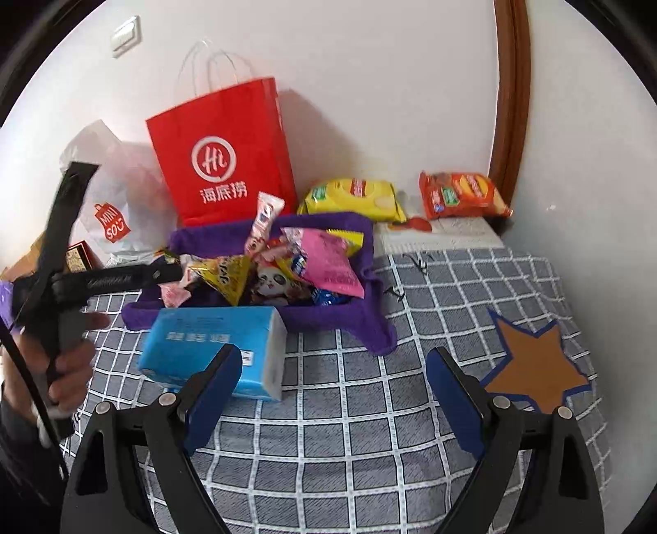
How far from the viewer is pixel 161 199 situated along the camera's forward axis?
0.409 meters

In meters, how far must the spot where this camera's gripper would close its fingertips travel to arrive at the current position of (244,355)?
0.114

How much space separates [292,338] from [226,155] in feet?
1.007

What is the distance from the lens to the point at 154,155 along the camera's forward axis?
412mm

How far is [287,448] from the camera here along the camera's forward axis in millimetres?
193

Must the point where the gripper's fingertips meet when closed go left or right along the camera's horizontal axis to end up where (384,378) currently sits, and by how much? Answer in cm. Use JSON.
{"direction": "right", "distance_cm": 4.9}

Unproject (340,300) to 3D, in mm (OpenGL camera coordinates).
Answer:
(8, -23, -284)

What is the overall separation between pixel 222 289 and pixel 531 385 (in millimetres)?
391

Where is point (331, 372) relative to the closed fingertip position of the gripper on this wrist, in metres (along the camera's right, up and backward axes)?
(-0.003, -0.059, -0.120)

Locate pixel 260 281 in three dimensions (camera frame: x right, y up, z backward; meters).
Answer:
(-0.087, -0.003, -0.291)

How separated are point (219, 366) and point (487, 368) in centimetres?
25.7

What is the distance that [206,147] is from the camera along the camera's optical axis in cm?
33.8

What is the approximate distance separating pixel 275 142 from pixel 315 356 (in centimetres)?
31.8

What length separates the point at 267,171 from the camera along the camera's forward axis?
1.231 feet

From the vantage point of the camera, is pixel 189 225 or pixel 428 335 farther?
pixel 189 225

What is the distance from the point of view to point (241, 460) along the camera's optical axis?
0.181m

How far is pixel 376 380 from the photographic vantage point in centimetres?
23.7

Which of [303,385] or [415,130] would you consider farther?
[415,130]

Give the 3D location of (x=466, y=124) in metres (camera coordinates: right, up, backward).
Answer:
(0.283, 0.330, -0.410)

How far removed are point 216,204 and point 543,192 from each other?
0.634 metres

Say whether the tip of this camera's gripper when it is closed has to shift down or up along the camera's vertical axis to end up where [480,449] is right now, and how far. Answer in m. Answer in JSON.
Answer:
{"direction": "down", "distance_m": 0.016}

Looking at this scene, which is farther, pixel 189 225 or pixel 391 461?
pixel 189 225

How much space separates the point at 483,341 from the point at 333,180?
387 millimetres

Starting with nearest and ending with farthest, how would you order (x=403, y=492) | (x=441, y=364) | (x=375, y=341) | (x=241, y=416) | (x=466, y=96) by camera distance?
(x=441, y=364) < (x=403, y=492) < (x=241, y=416) < (x=375, y=341) < (x=466, y=96)

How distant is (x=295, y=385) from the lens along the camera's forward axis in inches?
9.54

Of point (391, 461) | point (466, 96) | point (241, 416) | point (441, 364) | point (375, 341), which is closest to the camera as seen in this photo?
point (441, 364)

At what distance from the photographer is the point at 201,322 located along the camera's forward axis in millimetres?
231
